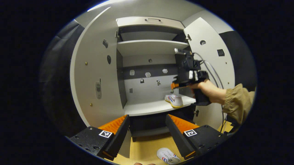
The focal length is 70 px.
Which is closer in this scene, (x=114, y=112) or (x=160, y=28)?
(x=114, y=112)

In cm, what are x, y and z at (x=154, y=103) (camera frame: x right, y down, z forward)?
(5.3, 16.3, 50.0)

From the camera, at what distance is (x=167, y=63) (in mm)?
598

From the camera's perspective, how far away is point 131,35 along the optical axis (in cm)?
45.6

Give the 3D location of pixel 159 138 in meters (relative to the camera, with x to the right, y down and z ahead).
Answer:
(0.109, 0.522, 0.444)

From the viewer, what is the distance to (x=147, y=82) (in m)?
0.598

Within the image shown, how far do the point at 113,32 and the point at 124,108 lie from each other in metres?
0.500

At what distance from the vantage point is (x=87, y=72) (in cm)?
11.4

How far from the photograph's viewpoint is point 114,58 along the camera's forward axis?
30.5cm

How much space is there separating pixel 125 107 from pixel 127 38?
609mm

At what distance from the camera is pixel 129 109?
0.412 metres

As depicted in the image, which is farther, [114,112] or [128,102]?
[128,102]

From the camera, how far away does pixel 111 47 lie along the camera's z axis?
24.7cm

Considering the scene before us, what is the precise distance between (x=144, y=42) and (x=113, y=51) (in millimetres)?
183

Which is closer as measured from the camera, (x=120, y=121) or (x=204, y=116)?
(x=120, y=121)

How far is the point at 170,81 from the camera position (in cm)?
62.2

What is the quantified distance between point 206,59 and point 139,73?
0.487 meters

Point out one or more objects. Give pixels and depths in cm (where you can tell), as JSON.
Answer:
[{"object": "cabinet shelf", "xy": [147, 107], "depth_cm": 43.4}, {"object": "shoe cabinet", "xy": [149, 20]}, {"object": "wooden floor", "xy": [144, 148]}]
